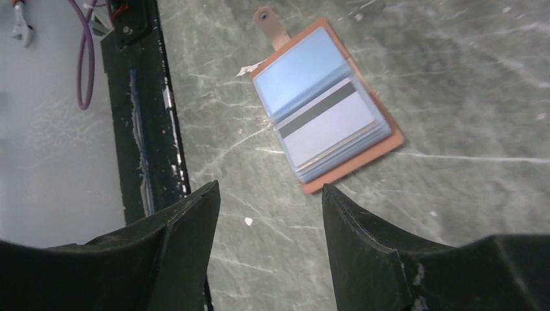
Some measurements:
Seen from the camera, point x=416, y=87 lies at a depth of 25.3 cm.
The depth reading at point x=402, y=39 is 26.4 cm.
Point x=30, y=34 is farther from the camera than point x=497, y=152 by 36.4 cm.
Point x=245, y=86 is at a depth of 33.7 cm.
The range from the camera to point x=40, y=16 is 59.0 cm.
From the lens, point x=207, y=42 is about 37.4 cm away.
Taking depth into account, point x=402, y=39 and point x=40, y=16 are 72.6 cm apart.
